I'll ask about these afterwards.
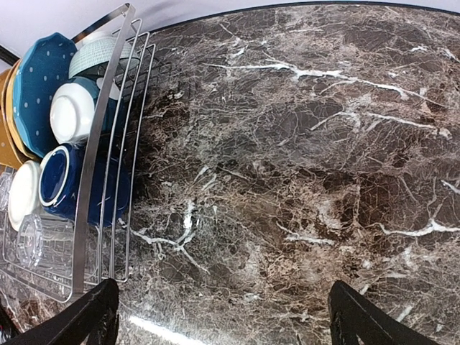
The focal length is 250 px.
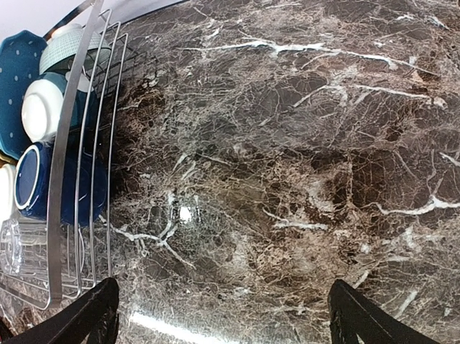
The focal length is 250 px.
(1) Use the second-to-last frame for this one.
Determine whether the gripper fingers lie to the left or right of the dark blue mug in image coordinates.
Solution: right
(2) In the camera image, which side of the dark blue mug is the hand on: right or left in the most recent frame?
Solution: right
